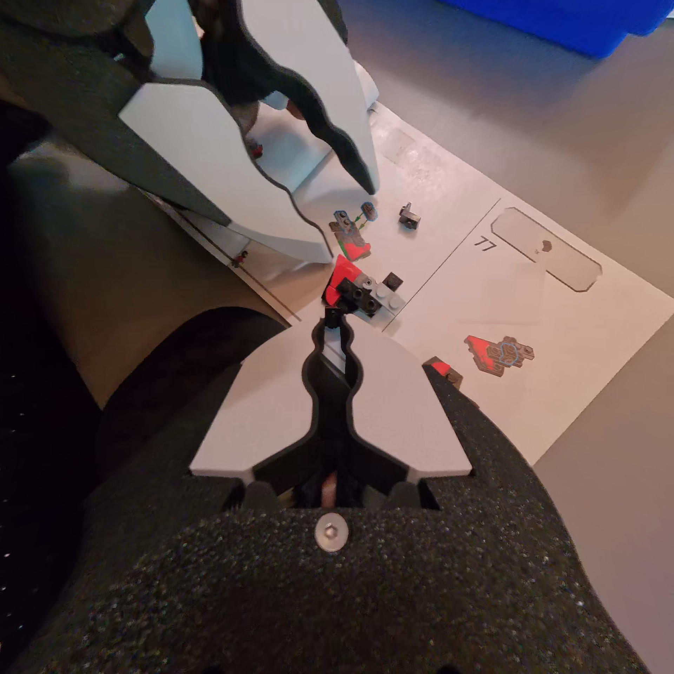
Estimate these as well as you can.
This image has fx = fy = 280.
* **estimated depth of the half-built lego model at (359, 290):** 13.8 cm
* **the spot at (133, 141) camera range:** 8.5 cm
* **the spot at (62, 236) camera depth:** 18.2 cm
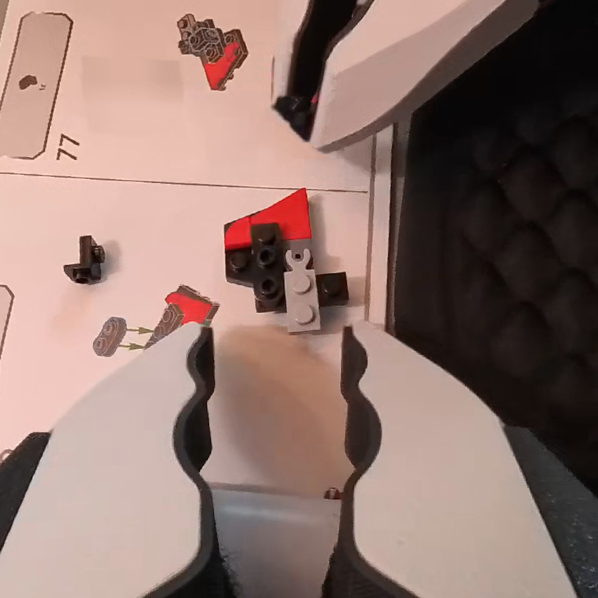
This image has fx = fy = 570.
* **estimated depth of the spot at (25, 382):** 14.9 cm
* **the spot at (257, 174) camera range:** 17.4 cm
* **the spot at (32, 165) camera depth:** 17.5 cm
